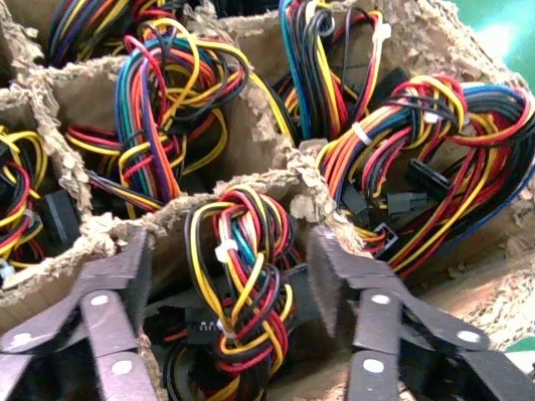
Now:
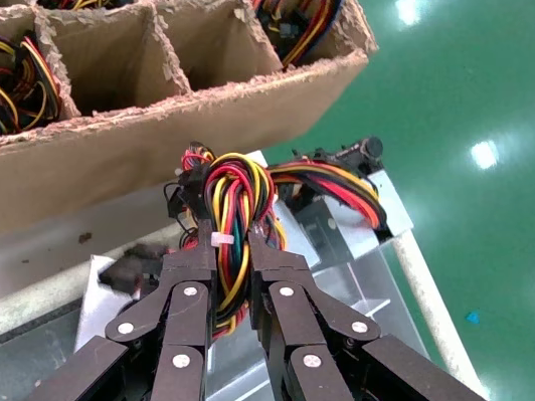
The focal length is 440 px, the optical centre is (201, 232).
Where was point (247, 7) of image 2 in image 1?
[316, 193]
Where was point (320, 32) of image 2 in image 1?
[483, 205]
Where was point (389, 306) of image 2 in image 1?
out of view
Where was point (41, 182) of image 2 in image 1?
out of view
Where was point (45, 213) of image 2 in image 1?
out of view
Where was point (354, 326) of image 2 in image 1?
on the gripper
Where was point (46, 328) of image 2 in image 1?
out of view
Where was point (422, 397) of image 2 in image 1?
on the gripper
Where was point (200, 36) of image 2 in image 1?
hidden
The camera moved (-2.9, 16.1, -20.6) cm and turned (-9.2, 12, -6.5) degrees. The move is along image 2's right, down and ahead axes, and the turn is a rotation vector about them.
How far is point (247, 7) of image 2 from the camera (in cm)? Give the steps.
Same point in image 1: (316, 193)
Lens distortion: small
Without the rotation = (316, 193) rotated by (9.2, -12, 6.5) degrees = (231, 131)
Disparity in y = 131 - 7 = 124 px
Pixels from centre = 131 - 232 = -101 px
Depth = (focal length * move down - pixels from centre * move ahead) / disparity = (440 * 16.1 - (-101) * (-20.6)) / 124 = (7084 - 2080.6) / 124 = 5003.4 / 124 = 40.3 cm
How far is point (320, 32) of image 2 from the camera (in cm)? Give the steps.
Same point in image 1: (483, 205)
Lens distortion: small
Without the rotation = (483, 205) rotated by (9.2, -12, 6.5) degrees = (375, 164)
Disparity in y = 164 - 32 = 132 px
Pixels from centre = 164 - 232 = -68 px
Depth = (focal length * move down - pixels from centre * move ahead) / disparity = (440 * 16.1 - (-68) * (-20.6)) / 132 = (7084 - 1400.8) / 132 = 5683.2 / 132 = 43.1 cm
